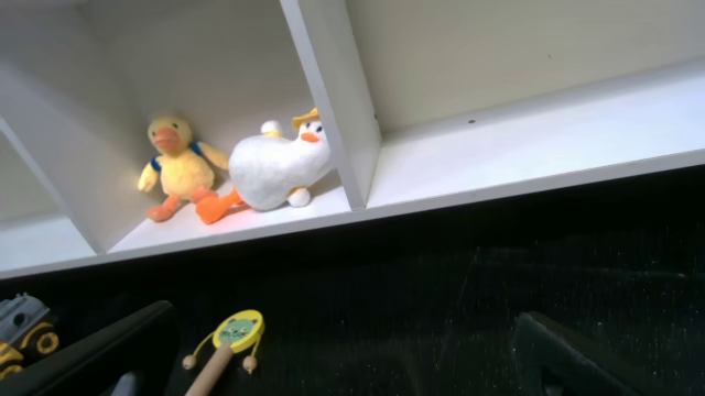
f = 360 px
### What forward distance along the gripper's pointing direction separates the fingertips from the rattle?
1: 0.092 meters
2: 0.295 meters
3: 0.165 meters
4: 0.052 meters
3

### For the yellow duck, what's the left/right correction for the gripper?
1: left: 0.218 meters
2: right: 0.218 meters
1

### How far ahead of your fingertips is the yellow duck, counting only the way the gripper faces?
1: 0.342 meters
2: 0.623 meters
1

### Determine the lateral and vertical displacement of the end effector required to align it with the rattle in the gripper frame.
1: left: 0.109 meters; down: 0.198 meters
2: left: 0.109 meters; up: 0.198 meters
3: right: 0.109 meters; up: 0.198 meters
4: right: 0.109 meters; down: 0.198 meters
1

